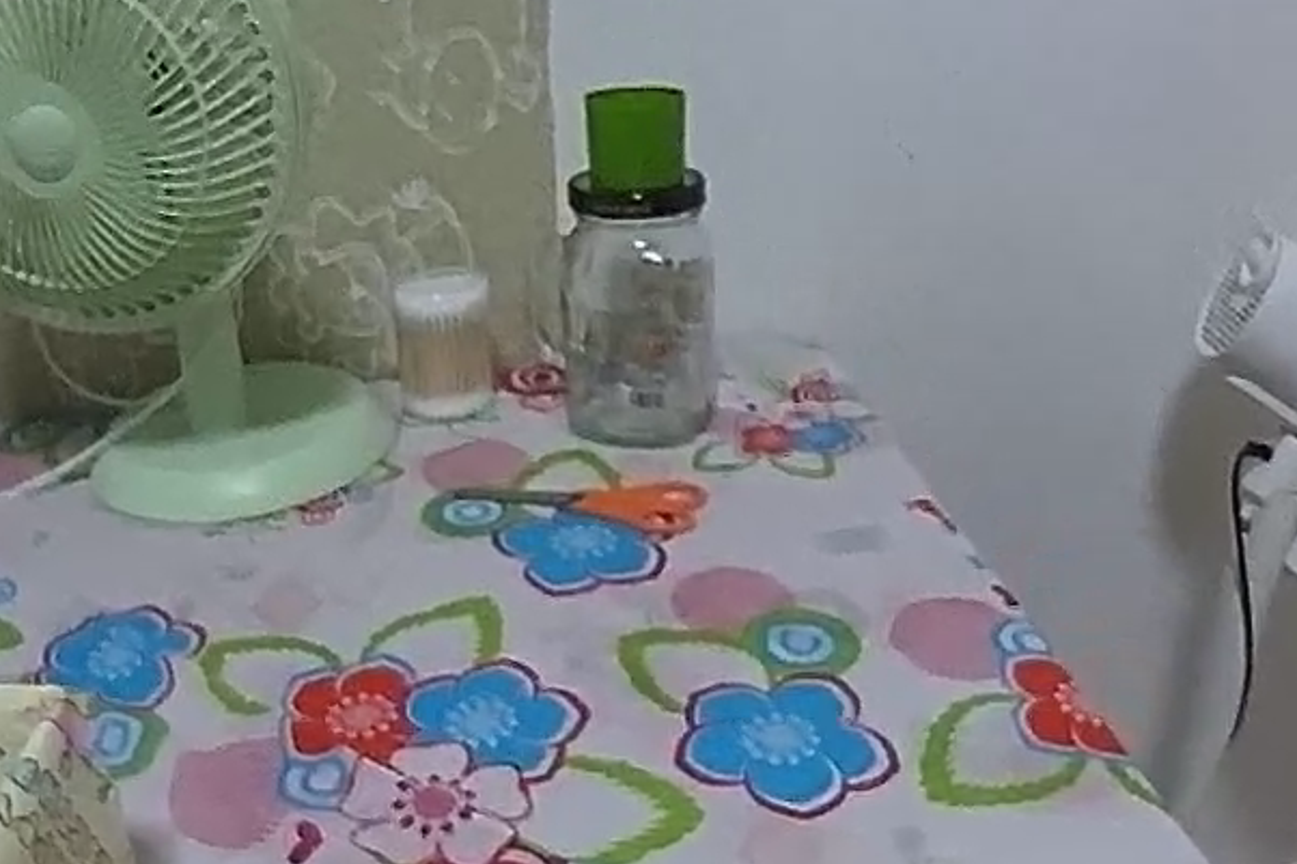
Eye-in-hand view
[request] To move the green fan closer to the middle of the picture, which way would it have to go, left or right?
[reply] right
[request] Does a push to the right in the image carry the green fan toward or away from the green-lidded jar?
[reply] toward
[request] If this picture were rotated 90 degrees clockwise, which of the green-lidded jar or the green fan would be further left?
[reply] the green-lidded jar
